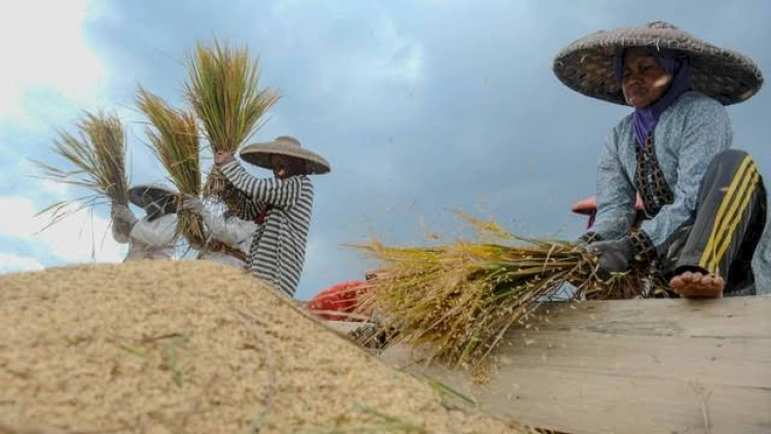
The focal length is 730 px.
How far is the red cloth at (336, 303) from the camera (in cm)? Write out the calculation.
Opposite edges: (307, 304), (358, 304)
Real size ≈ 19.1 cm
Size in the image = 358 − 307 = 51 px
Depth = focal length × real size / size in the image = 730 × 19.1 / 51 = 273.4 cm
